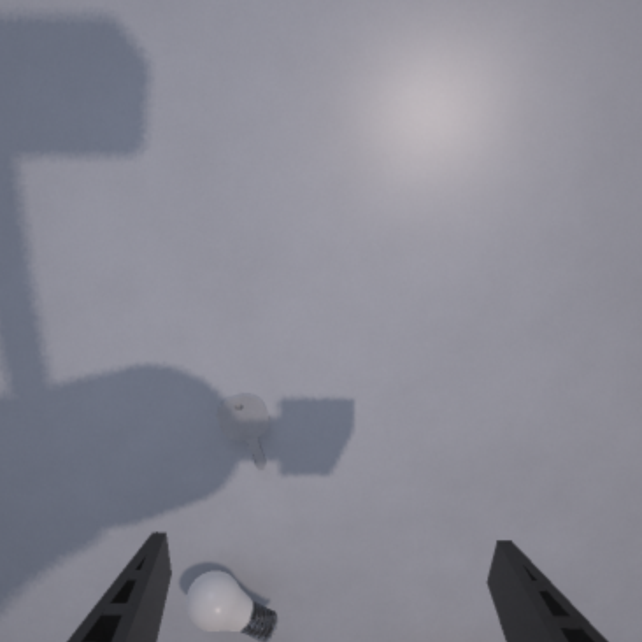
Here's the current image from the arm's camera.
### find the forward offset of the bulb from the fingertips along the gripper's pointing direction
68 mm.

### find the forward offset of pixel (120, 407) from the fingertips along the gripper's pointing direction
91 mm.

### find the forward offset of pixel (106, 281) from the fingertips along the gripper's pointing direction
93 mm.

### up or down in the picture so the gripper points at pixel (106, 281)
Up.

